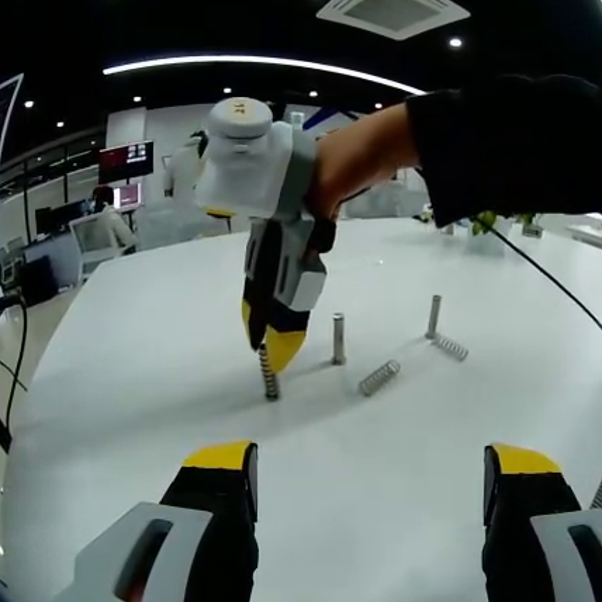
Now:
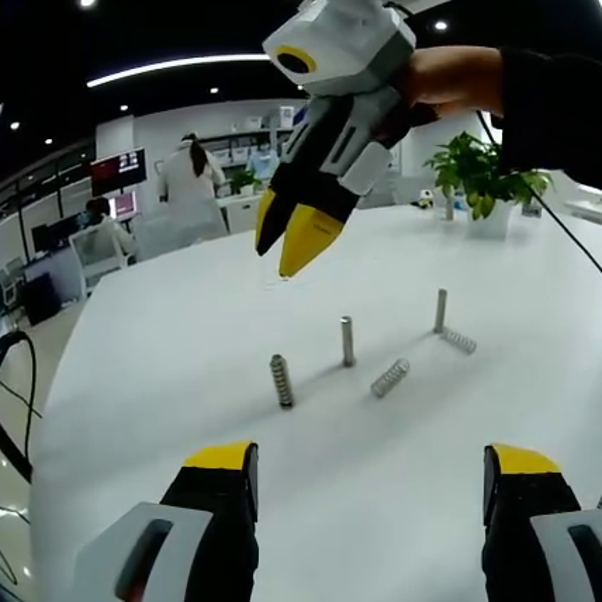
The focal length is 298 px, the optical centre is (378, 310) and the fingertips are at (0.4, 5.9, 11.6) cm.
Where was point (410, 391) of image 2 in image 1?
[399, 392]
